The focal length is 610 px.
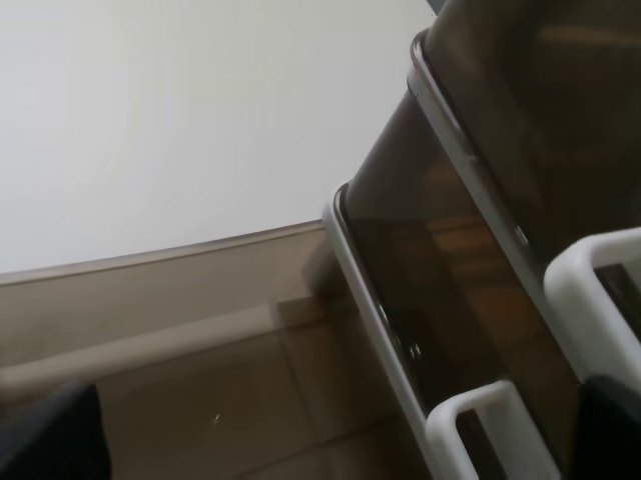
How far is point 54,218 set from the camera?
334 millimetres

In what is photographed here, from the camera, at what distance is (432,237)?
23.9cm

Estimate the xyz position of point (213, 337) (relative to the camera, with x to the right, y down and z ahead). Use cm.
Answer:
(-5.9, 5.2, 32.9)

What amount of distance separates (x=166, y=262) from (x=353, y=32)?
32.2 centimetres

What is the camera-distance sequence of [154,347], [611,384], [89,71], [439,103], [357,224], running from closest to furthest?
[611,384] → [439,103] → [357,224] → [154,347] → [89,71]

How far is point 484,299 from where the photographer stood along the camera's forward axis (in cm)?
21.7

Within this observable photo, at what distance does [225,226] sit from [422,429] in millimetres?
188

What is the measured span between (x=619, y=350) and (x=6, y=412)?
25.7 centimetres

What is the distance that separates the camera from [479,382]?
0.22 metres

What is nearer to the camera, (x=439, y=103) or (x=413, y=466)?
(x=439, y=103)

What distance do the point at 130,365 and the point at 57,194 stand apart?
10.8 cm

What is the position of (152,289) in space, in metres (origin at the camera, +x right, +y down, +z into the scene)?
(-0.076, 0.021, 0.275)

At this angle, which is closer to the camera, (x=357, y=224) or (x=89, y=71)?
(x=357, y=224)

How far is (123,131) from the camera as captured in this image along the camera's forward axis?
14.92 inches

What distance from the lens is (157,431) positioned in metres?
0.30

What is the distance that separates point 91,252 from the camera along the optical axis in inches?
13.07

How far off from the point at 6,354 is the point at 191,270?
0.293 ft

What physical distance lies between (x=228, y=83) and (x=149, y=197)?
0.12 meters

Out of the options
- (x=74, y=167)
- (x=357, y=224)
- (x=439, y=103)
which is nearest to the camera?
(x=439, y=103)

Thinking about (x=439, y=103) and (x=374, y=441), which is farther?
(x=374, y=441)

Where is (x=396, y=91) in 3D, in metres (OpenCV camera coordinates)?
(0.058, -0.120, 0.488)

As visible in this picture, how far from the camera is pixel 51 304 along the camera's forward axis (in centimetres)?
25.0

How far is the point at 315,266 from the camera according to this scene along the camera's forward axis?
32.9 cm
